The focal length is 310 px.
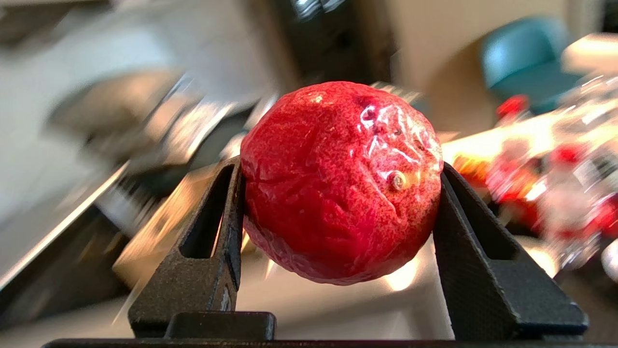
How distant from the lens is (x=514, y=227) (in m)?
0.591

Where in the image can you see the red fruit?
[341,181]
